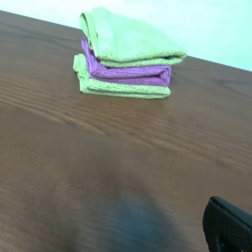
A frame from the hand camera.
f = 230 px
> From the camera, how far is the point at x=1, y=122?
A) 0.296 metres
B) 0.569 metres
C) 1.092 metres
A
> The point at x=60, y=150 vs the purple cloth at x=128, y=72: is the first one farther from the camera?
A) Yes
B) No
B
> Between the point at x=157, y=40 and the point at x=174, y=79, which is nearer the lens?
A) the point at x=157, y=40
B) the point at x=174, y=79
A
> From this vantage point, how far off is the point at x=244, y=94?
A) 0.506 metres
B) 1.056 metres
A
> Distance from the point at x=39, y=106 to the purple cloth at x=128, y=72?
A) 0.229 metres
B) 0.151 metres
B
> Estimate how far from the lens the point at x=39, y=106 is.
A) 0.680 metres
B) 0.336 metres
B
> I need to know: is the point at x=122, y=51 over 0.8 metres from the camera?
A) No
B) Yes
A
